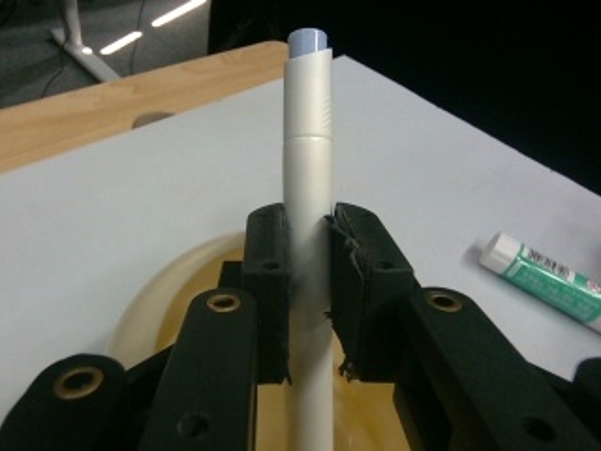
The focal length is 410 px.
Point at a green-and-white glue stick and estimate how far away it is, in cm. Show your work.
Location: (562, 286)
Endpoints: (557, 309), (577, 273)
Span in the image = sqrt((577 - 557)**2 + (309 - 273)**2) = 41 px
Real span ~ 2.5 cm
Depth = focal length * real span / span in the image = 410 * 2.5 / 41 = 25.0 cm
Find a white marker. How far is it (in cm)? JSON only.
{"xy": [307, 70], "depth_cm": 9.4}
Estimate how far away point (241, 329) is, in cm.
6.6
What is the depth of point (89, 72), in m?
1.461
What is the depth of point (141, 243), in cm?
23.4
